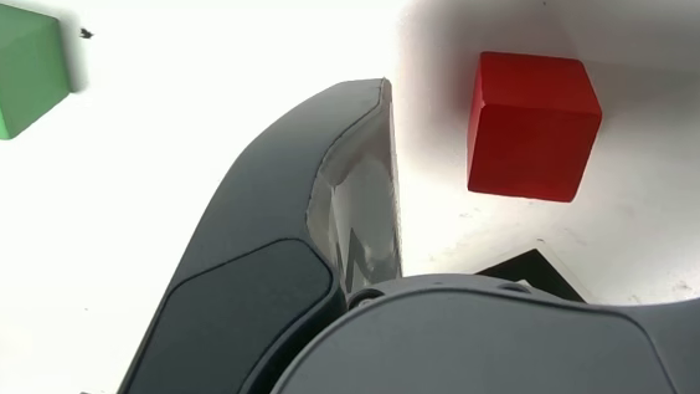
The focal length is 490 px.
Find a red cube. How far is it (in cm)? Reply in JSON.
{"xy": [535, 126], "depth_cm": 16.4}
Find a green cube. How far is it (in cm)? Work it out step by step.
Pixel: (22, 67)
Edges: (32, 11), (32, 123)
Span in pixels = 123 − 11 = 112 px
Physical span ≈ 4.8 cm
Depth = focal length × physical span ÷ span in pixels = 490 × 4.8 ÷ 112 = 21.0 cm
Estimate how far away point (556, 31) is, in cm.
18.4
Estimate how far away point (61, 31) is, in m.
0.214
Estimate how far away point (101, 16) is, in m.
0.207
